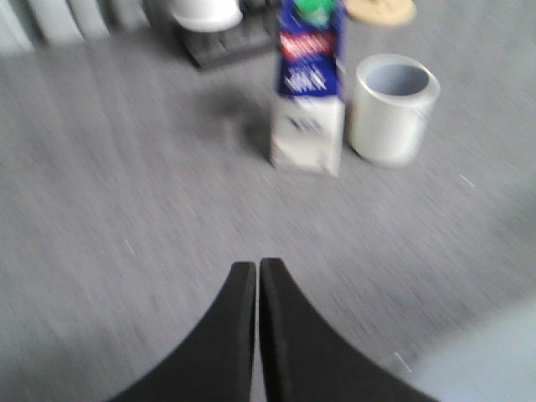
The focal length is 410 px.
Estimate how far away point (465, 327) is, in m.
0.364
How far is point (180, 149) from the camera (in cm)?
53.1
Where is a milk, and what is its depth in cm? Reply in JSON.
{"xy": [309, 92], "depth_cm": 41.2}
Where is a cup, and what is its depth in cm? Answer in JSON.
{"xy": [392, 109], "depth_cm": 43.8}
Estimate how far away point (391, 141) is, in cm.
47.0
